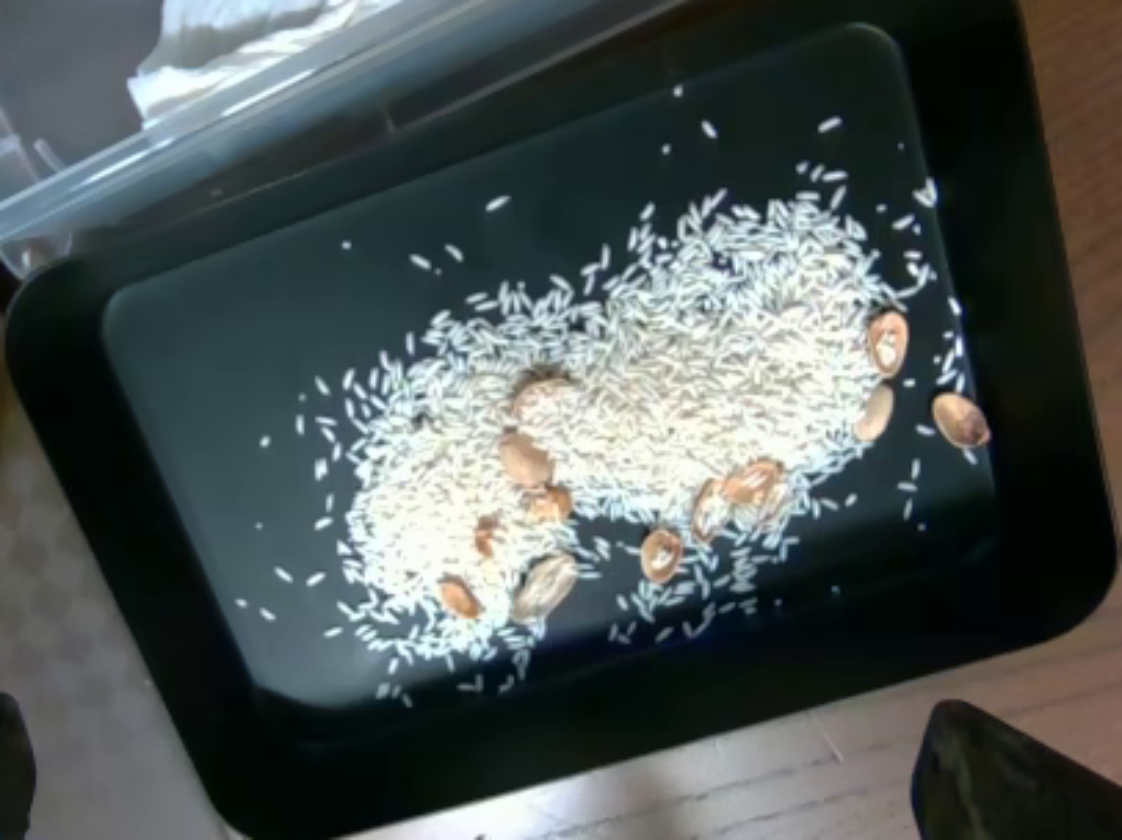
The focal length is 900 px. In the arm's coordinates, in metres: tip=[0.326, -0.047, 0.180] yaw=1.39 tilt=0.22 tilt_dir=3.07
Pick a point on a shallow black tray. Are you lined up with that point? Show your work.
Shallow black tray: pixel (178, 330)
Going straight down, the gripper lands at: (480, 435)
Gap right in the picture ≈ -0.093 m
Gap up in the picture ≈ 0.032 m
Picture right, in the arm's axes = (cos(yaw), sin(yaw)) = (cos(1.39), sin(1.39)) = (0.180, 0.984)
Picture up, in the arm's axes = (-sin(yaw), cos(yaw)) = (-0.984, 0.180)
Move = gap right × picture right + gap up × picture up = -0.093 × (0.180, 0.984) + 0.032 × (-0.984, 0.180) = (-0.048, -0.086) m
Target = tip + move = (0.326, -0.047) + (-0.048, -0.086) = (0.278, -0.133) m
Length of the move = √((-0.048)² + (-0.086)²) = 0.098 m
Lined up (within 0.02 m)? 0.098 ≥ 0.02, so no
